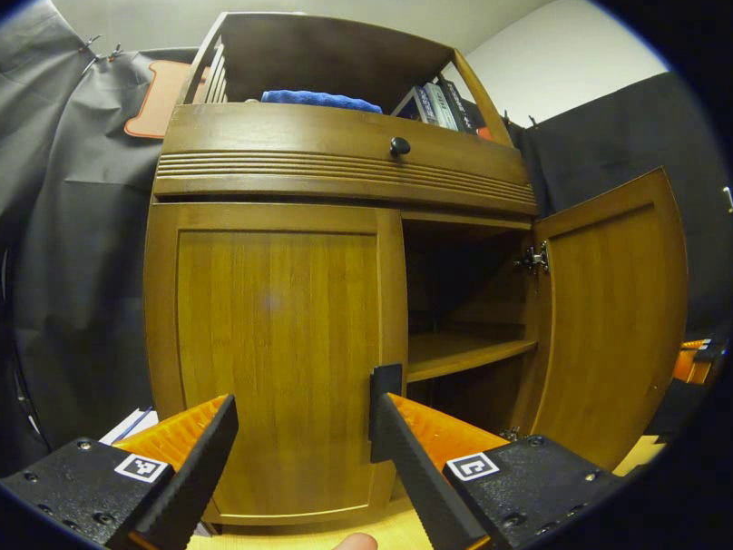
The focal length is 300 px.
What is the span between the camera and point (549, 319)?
1.306ft

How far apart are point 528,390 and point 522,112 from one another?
156.1cm

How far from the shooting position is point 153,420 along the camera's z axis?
0.969 feet

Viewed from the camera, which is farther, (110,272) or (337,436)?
(110,272)

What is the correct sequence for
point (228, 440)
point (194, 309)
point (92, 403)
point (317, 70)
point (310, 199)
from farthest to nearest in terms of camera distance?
point (317, 70)
point (92, 403)
point (310, 199)
point (194, 309)
point (228, 440)

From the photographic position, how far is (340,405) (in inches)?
11.03

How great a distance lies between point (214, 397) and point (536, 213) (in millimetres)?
537

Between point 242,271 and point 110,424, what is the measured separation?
2.115 ft

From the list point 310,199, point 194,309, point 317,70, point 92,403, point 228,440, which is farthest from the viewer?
point 317,70

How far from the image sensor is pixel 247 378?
9.71 inches

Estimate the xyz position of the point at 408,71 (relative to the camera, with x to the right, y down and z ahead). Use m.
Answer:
(0.149, -0.600, 0.587)

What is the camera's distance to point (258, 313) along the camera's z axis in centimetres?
25.7

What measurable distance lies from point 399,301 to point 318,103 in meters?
0.312

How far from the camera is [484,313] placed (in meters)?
0.563

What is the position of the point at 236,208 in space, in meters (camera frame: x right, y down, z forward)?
(-0.125, -0.074, 0.254)

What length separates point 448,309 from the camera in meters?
0.690

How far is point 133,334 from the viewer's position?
48.0cm

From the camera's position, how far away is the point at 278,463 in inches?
9.84

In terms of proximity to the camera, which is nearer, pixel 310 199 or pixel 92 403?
pixel 310 199

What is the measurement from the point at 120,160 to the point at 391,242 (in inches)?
25.49

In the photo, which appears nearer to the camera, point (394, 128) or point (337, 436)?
point (337, 436)

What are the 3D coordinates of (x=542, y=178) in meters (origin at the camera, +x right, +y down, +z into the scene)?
(0.759, -0.431, 0.993)

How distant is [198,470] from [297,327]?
0.203 metres
